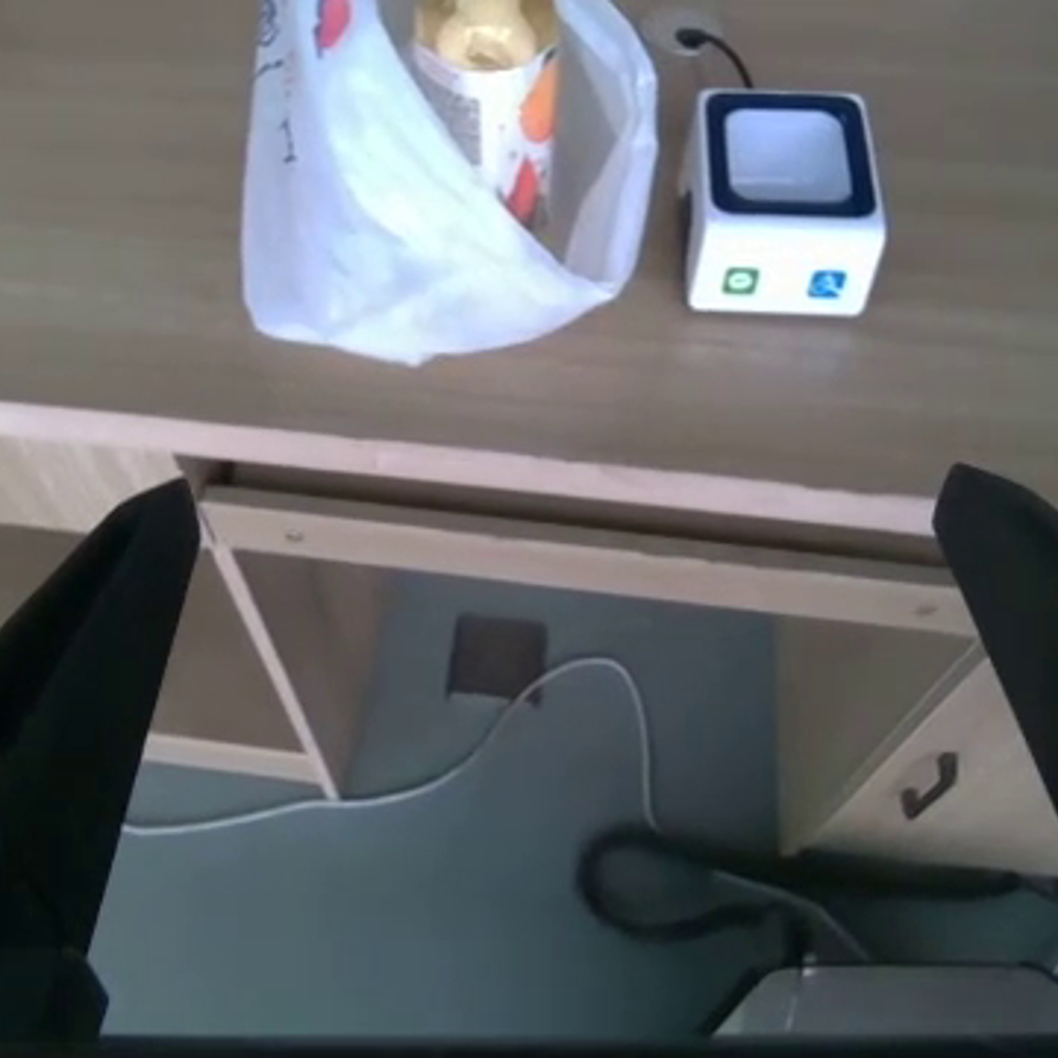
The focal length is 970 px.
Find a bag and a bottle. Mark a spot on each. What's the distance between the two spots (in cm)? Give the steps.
Bag: at (398, 274), depth ≈ 44.4 cm
Bottle: at (483, 113), depth ≈ 46.6 cm
Offset across the image ≈ 9.4 cm
Depth offset = 46.6 − 44.4 = 2.2 cm
Straight-line distance = √(offset across the image² + depth offset²) = √(9.4² + 2.2²) = 9.7 cm
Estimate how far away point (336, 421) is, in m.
0.496
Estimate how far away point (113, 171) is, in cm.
61.1
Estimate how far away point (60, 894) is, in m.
0.093
